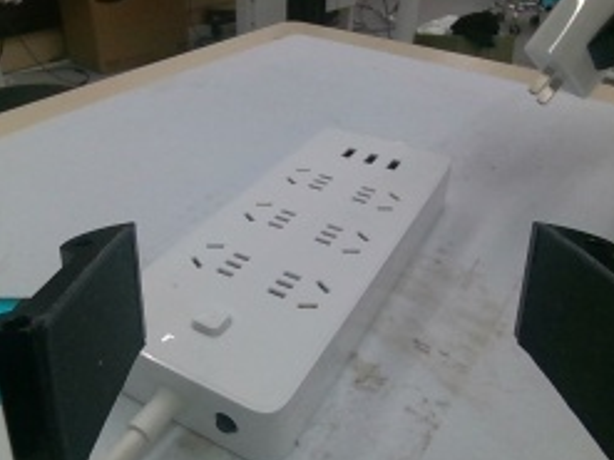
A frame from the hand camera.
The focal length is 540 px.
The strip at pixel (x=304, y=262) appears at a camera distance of 0.237 m.
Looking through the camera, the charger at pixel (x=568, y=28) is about 0.282 m away.
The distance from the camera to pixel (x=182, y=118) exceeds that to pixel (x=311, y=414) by 0.234 m.
